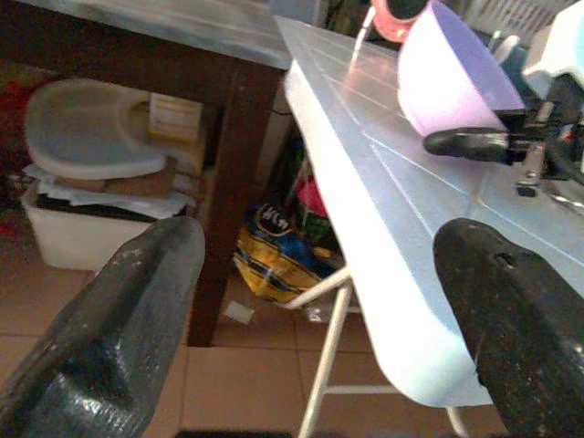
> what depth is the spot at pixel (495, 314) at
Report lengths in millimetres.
around 72 mm
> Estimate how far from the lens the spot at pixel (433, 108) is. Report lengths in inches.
around 11.1 in
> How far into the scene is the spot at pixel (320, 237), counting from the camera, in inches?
around 41.7 in
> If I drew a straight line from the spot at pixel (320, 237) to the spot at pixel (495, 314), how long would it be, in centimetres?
around 98.9 cm
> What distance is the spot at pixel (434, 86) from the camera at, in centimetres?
around 27.4 cm
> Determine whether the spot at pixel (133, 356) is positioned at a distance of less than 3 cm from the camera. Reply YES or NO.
NO
